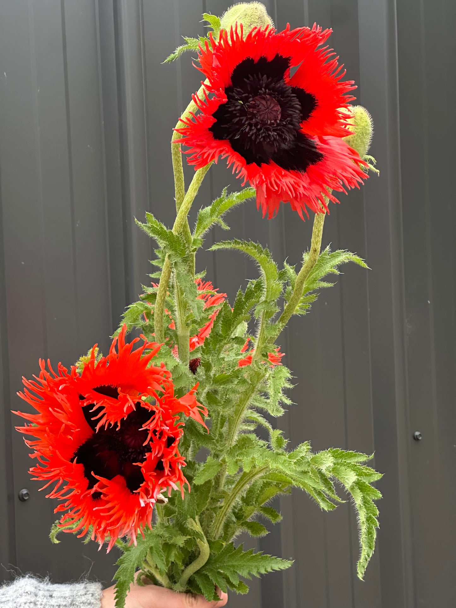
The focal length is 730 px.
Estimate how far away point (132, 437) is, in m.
0.48
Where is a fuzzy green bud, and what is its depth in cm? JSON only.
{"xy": [360, 130], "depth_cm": 54.1}
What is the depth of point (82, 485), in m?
0.47
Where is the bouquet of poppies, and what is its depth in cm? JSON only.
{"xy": [212, 339], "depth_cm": 54.5}
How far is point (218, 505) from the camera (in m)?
0.59
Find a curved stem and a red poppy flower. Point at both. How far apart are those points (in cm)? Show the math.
Curved stem: at (186, 228), depth ≈ 53.4 cm
Red poppy flower: at (108, 439), depth ≈ 48.8 cm
Offset in the image plane ≈ 15.4 cm
Depth offset = 53.4 - 48.8 = 4.6 cm
Total distance = √(offset in the image plane² + depth offset²) = √(15.4² + 4.6²) = 16.1 cm
